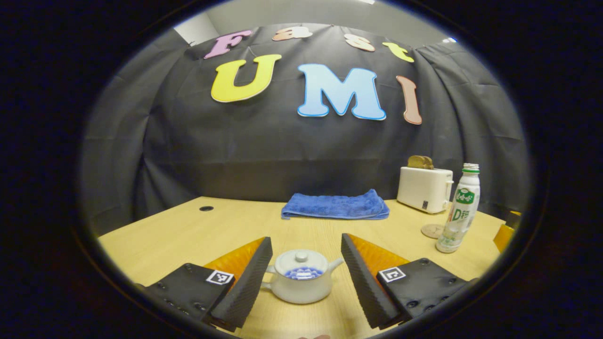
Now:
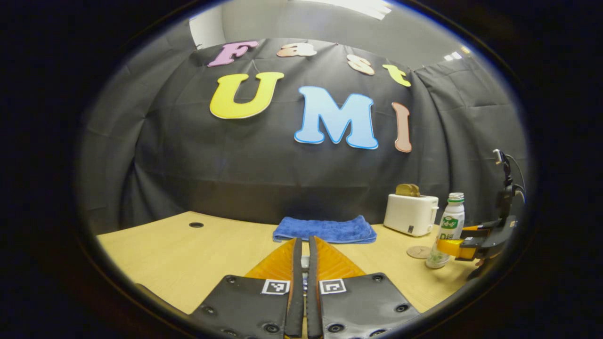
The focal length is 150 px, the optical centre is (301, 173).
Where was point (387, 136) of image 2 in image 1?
[395, 108]
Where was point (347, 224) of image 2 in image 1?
[359, 199]
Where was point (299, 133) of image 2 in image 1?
[302, 108]
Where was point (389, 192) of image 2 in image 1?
[401, 165]
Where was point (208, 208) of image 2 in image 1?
[219, 191]
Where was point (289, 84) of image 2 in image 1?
[288, 64]
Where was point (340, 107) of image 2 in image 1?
[342, 81]
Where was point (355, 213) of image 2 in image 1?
[367, 187]
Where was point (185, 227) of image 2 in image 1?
[195, 212]
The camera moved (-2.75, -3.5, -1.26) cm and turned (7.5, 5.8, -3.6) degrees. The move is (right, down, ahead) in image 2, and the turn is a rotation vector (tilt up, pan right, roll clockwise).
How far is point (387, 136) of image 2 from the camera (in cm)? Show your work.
Match in image 1: (395, 108)
Lens distortion: too large to triangulate
Depth ~ 61.8 cm
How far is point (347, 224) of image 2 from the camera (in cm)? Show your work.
Match in image 1: (359, 199)
Lens distortion: too large to triangulate
Depth ~ 54.1 cm
